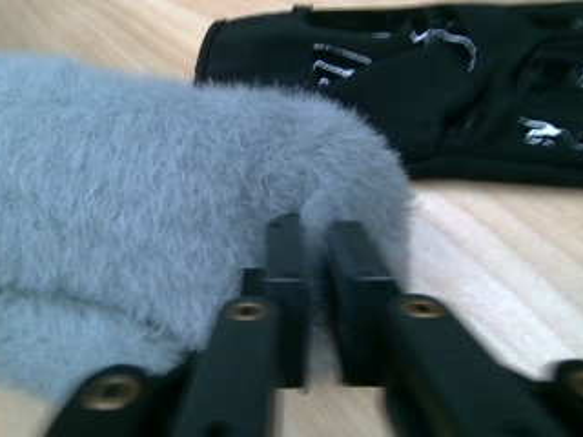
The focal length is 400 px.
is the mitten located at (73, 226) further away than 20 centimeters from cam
no
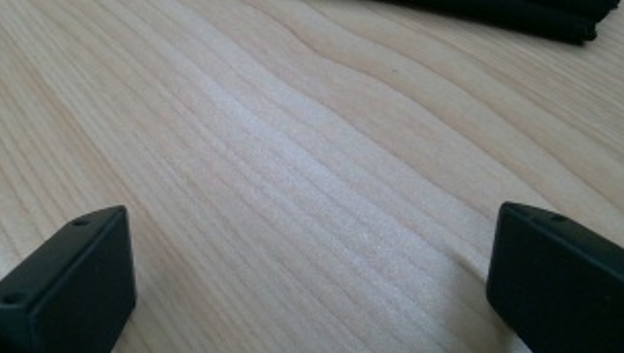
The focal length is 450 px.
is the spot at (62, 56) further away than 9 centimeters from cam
yes
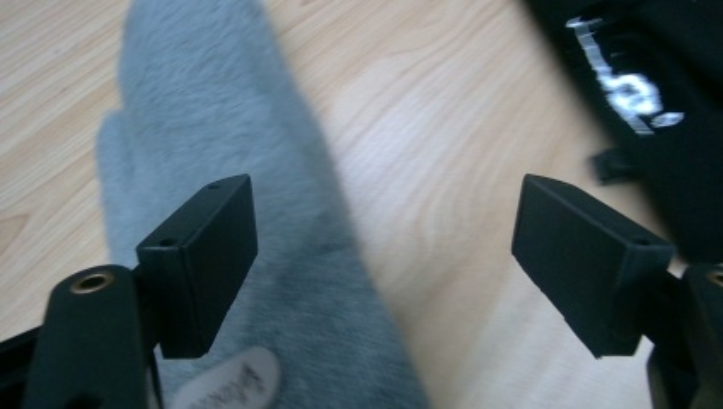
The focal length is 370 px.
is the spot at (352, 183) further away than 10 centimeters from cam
yes
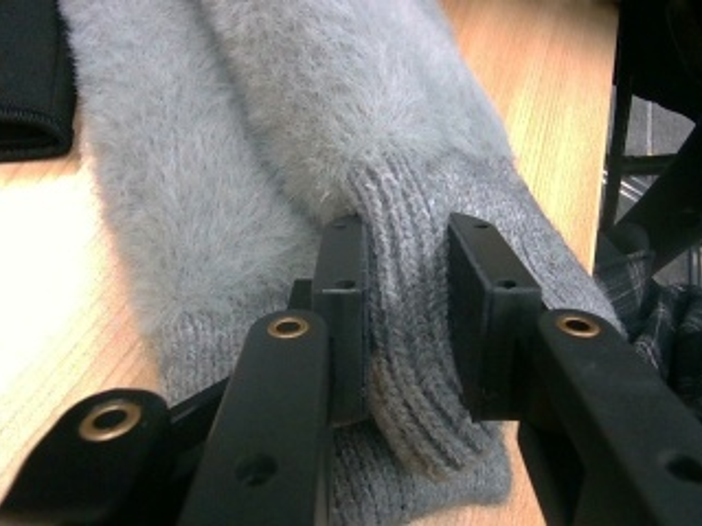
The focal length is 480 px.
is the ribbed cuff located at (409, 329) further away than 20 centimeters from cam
no
